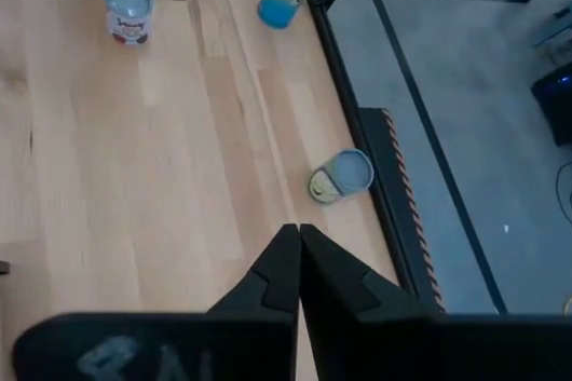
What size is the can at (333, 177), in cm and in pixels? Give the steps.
Actual size ~ 9.8 cm
Edges: (308, 188), (370, 163)
Size in the image = sqrt((370 - 308)**2 + (188 - 163)**2) = 67 px
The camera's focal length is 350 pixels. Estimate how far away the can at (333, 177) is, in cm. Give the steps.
Distance = focal length * actual size / size in the image = 350 * 9.8 / 67 = 51.2 cm
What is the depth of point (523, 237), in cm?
192.6
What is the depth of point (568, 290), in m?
1.919
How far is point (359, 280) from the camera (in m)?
0.070
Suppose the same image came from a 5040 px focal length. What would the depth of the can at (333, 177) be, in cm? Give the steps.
Distance = focal length * actual size / size in the image = 5040 * 9.8 / 67 = 737.2 cm
